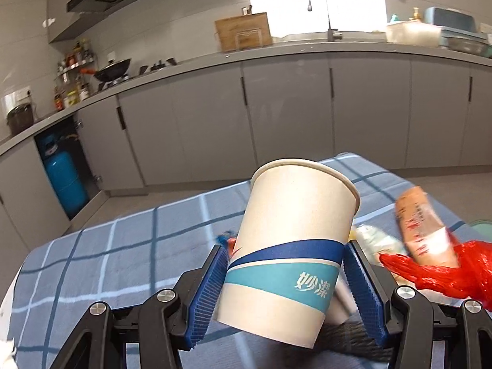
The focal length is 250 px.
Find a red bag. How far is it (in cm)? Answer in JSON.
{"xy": [481, 276], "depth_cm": 11.4}
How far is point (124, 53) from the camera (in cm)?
152.5
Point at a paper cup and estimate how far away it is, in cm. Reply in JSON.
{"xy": [286, 259], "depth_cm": 10.0}
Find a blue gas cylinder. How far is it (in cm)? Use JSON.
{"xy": [74, 203], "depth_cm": 130.2}
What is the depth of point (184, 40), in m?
1.496
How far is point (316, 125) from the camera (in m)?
1.229
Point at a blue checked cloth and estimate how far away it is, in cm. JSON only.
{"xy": [119, 262], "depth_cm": 34.0}
